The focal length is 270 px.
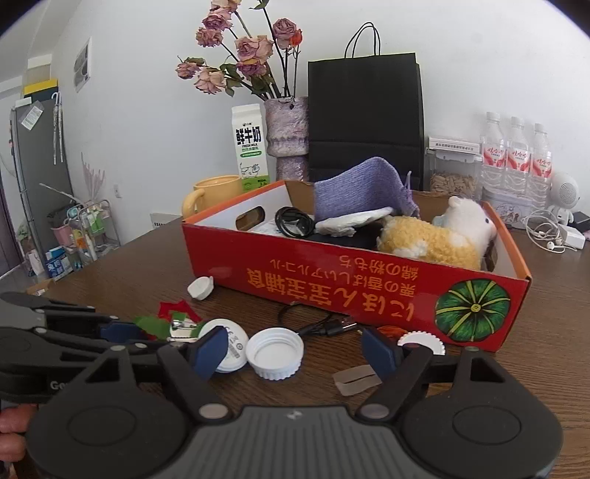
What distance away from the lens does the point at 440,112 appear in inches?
19.38

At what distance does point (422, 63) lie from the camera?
1.483ft

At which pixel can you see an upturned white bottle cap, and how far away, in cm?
[274, 353], 18.8 cm

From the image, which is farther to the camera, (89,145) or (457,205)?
(89,145)

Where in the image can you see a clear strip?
[356, 377]

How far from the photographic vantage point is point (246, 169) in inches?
24.83

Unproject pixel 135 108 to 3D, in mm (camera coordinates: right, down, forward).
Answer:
(-779, -764, 1000)

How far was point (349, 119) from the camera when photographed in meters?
0.518

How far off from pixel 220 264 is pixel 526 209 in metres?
0.544

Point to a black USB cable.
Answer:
[325, 324]

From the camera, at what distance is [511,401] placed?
0.156 ft

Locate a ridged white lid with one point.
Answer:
(422, 340)

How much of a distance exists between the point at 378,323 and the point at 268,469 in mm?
193

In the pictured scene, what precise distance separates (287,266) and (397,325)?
0.104 m

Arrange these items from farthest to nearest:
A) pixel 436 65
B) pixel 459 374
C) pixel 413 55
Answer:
1. pixel 436 65
2. pixel 413 55
3. pixel 459 374

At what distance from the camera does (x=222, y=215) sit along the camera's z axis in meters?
0.330

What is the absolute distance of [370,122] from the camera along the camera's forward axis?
498 mm

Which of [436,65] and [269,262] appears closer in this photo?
[269,262]

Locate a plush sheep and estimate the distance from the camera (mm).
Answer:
(435, 235), 221 mm

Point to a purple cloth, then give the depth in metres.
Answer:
(361, 193), 0.276 metres

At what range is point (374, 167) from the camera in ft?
0.838

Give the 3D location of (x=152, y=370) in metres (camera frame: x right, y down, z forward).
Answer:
(-0.047, 0.034, 0.077)
